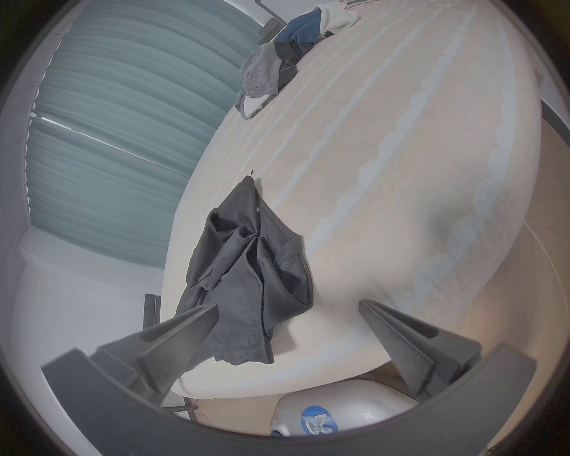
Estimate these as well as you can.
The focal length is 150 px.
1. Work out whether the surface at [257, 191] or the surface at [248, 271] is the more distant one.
the surface at [257, 191]
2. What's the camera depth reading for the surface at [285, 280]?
approx. 12.2 centimetres
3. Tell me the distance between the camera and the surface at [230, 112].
approx. 86.0 centimetres
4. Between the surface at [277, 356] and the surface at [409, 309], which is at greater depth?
the surface at [277, 356]
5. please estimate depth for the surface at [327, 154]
approx. 14.3 centimetres
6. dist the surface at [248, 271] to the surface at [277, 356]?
approx. 8.6 centimetres
